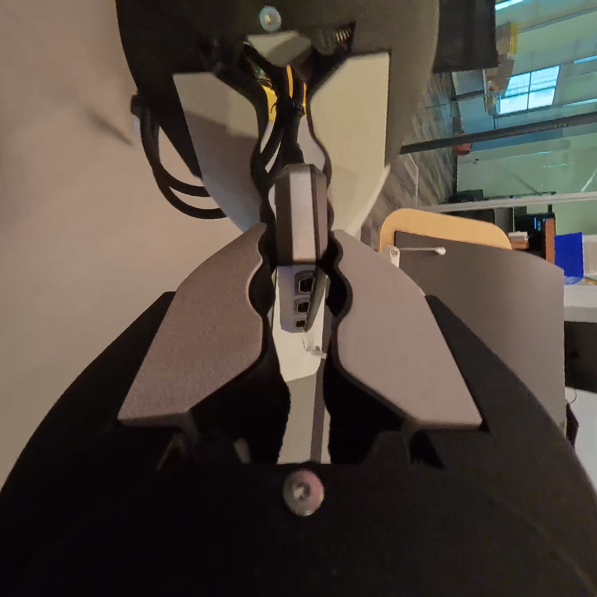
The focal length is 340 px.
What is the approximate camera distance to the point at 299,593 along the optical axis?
45 mm

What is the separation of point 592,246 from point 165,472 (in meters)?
1.929

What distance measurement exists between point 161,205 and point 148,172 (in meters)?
0.035

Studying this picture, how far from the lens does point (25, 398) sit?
26.9 cm

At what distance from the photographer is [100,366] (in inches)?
2.91

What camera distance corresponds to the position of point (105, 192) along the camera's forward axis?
0.300 m

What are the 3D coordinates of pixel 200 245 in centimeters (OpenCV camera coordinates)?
(-11.7, -6.6, 40.1)

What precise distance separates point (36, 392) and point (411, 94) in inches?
12.75

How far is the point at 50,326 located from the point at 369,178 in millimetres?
278

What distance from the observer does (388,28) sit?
9.1 centimetres

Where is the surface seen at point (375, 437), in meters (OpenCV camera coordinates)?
(0.015, 0.026, 0.070)

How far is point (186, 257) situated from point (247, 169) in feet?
0.916

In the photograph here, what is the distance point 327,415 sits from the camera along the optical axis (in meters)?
0.721

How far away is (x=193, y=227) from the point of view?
38.9cm

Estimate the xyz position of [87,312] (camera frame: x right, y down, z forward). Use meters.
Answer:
(-0.183, 0.010, 0.299)

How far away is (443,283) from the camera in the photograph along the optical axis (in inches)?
20.07

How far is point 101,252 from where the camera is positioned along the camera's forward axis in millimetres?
304

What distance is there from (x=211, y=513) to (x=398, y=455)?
0.100 feet
